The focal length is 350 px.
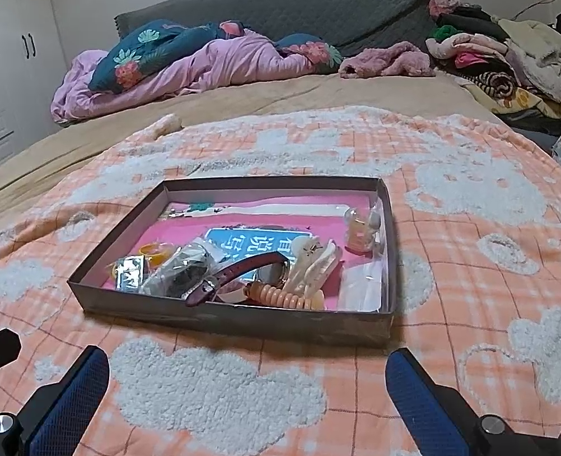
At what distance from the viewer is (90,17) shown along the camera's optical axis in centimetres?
211.6

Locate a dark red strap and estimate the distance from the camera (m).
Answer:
(237, 275), 0.286 m

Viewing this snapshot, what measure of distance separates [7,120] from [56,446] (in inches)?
109.75

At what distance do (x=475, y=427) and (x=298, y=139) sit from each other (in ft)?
2.177

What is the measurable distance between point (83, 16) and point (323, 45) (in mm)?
2122

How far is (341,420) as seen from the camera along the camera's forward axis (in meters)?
0.205

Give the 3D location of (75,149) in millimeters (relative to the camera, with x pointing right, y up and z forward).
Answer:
(-685, 283, 999)

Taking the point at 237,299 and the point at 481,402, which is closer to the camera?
the point at 481,402

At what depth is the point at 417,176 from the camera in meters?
0.493

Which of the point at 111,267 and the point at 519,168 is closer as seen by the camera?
the point at 111,267

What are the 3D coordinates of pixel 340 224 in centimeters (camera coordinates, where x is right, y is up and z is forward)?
(7.0, 0.5, 39.8)

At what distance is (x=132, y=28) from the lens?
2018 mm

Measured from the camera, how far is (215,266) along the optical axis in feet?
1.023

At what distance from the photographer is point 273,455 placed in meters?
0.188

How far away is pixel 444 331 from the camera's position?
0.246 metres

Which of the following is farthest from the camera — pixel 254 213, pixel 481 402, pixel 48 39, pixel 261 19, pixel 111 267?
pixel 48 39

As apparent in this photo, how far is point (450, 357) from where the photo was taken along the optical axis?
22.5 centimetres
